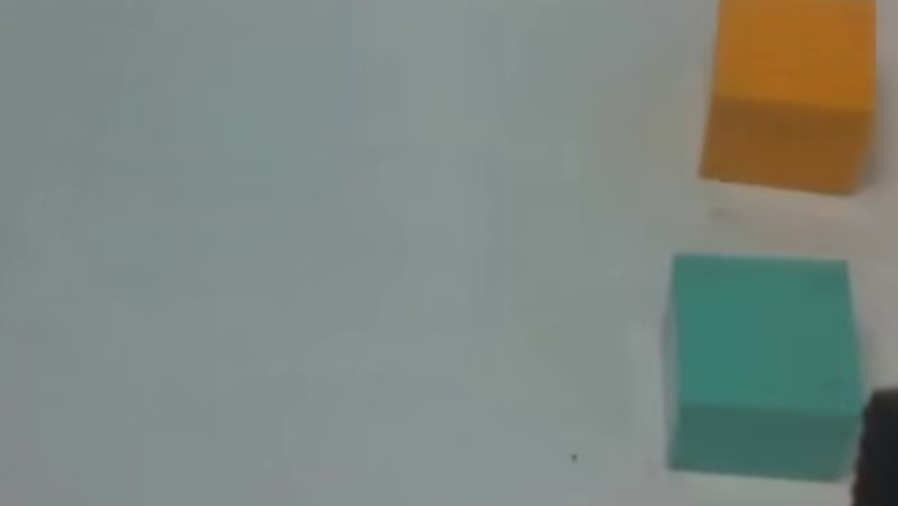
Query: Is an orange block visible? Format: JSON
Result: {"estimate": true}
